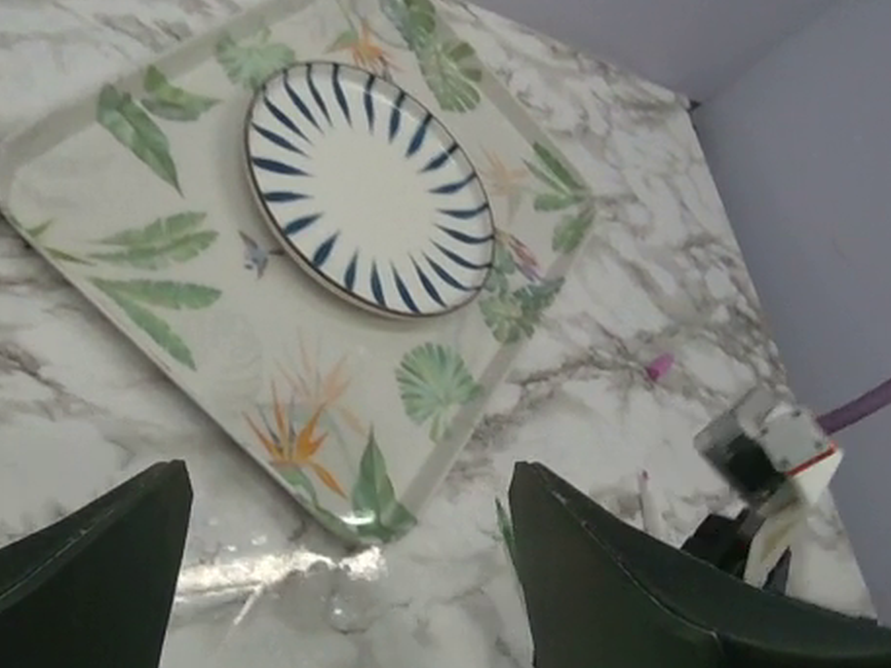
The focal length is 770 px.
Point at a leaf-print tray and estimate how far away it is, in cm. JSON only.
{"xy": [355, 406], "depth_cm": 47.0}
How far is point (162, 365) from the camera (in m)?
0.399
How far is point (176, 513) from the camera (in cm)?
14.6
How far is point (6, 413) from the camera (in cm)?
36.1
